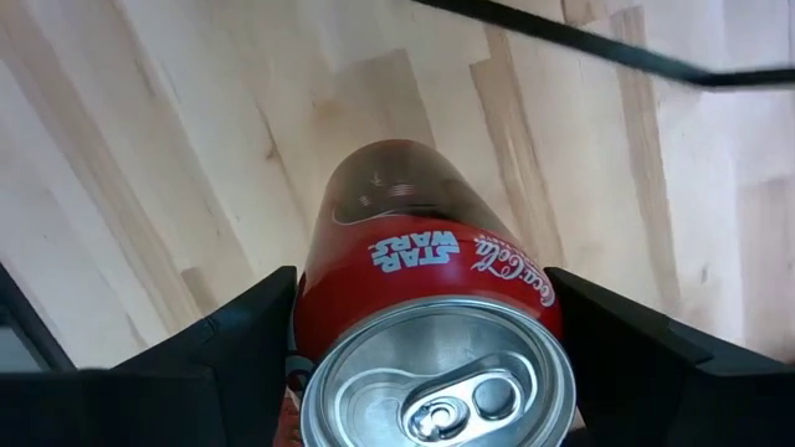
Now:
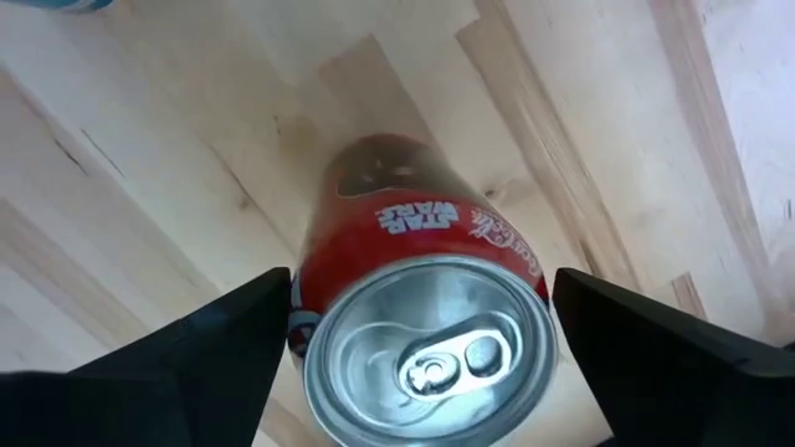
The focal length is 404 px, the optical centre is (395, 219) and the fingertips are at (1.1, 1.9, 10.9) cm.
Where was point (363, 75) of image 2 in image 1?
[390, 78]
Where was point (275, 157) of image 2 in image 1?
[305, 123]
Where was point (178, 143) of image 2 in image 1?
[234, 96]
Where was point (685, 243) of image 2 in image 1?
[616, 278]
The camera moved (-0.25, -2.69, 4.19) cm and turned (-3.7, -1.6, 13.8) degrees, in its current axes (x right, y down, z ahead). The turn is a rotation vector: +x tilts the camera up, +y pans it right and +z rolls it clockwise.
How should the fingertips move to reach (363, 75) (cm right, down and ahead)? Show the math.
Same point in image 1: (390, 78)
Lens distortion: small
Corrected for the turn = (390, 78) rotated by (3.7, 1.6, -13.8) degrees = (364, 53)
Shift in y = 53 - 75 = -22 px
Pixels from centre = 53 - 219 = -166 px
Depth = (focal length * move down - pixels from centre * move ahead) / shift = (404 * (-2.69) - (-166) * 4.19) / (-22) = (-1086.76 - (-695.54)) / (-22) = -391.22 / (-22) = 17.8 cm
Right of the camera = (x - centre x) * depth / focal length = (363 - 395) * 17.8 / 404 = -1.4 cm
Down from the camera = (y - centre y) * depth / focal length = (75 - 219) * 17.8 / 404 = -6.3 cm
From the fingertips = (right, down, depth) - fingertips = (-1.4, -6.3, 17.8) - (1.1, 1.9, 10.9) = (-2.5, -8.2, 6.9) cm
Would closing now pinch that exact spot? no
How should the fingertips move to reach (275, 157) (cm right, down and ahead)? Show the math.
Same point in image 1: (305, 123)
Lens distortion: small
Corrected for the turn = (305, 123) rotated by (3.7, 1.6, -13.8) degrees = (292, 119)
Shift in y = 119 - 157 = -38 px
Pixels from centre = 119 - 219 = -100 px
Depth = (focal length * move down - pixels from centre * move ahead) / shift = (404 * (-2.69) - (-100) * 4.19) / (-38) = (-1086.76 - (-419)) / (-38) = -667.76 / (-38) = 17.6 cm
Right of the camera = (x - centre x) * depth / focal length = (275 - 395) * 17.6 / 404 = -5.2 cm
Down from the camera = (y - centre y) * depth / focal length = (157 - 219) * 17.6 / 404 = -2.7 cm
From the fingertips = (right, down, depth) - fingertips = (-5.2, -2.7, 17.6) - (1.1, 1.9, 10.9) = (-6.3, -4.6, 6.7) cm
Would closing now pinch that exact spot? no
